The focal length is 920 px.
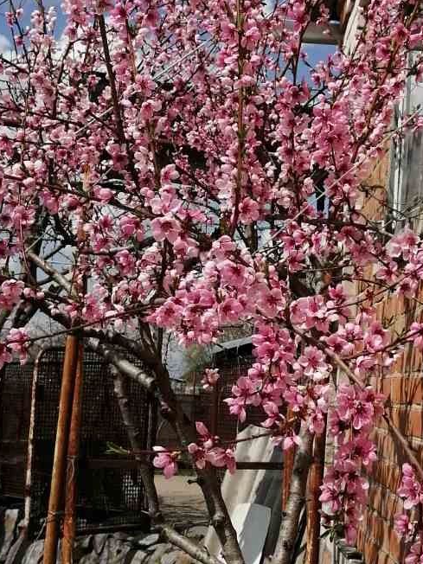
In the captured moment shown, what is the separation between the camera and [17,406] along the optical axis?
1209cm

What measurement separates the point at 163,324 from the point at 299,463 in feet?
3.09

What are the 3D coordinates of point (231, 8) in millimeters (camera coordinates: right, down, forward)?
(83, -1119, 3732)

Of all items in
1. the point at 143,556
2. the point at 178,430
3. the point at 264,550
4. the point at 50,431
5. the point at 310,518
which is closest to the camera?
the point at 178,430

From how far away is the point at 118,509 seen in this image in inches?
432

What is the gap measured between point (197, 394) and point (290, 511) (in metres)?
5.41

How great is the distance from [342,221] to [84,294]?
1.02 meters

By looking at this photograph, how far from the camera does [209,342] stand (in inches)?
110

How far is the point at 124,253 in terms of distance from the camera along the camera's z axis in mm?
3483

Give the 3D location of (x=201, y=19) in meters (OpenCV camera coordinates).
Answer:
(-0.05, -1.29, 4.51)

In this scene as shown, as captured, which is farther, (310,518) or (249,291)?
(310,518)

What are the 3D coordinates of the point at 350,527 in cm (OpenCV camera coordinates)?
(47, 81, 307)

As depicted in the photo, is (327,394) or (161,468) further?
(161,468)

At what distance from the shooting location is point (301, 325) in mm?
2645

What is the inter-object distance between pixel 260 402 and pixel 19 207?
1555 millimetres

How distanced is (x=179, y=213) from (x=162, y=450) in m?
0.72

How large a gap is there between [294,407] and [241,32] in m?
1.09

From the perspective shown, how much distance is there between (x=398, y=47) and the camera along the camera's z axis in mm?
3625

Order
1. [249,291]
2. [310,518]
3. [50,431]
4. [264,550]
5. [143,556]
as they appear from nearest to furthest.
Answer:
[249,291]
[310,518]
[264,550]
[143,556]
[50,431]

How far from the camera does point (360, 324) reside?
2774 millimetres

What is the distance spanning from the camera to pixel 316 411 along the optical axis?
97.6 inches

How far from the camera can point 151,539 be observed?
32.2 feet

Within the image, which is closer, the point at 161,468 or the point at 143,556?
the point at 161,468
